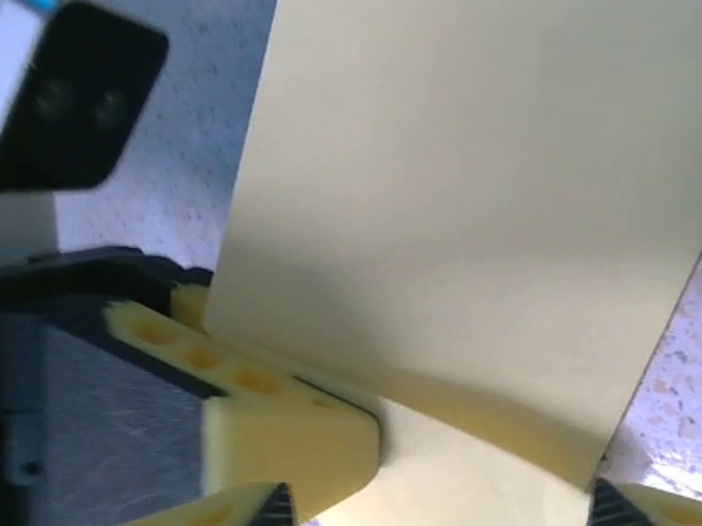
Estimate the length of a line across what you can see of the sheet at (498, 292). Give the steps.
True size ≈ 10.0 cm
Opposite edges: (232, 208), (657, 342)
Size in the image = √((657 − 232)² + (342 − 208)²) = 446 px
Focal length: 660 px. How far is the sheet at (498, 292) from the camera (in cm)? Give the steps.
Depth = focal length × true size / size in the image = 660 × 10.0 / 446 = 14.8 cm
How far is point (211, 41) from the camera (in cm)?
24.9
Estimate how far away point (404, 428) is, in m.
0.151
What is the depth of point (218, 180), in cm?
25.5
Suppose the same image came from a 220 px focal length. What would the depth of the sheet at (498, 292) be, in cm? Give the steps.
Depth = focal length × true size / size in the image = 220 × 10.0 / 446 = 4.9 cm
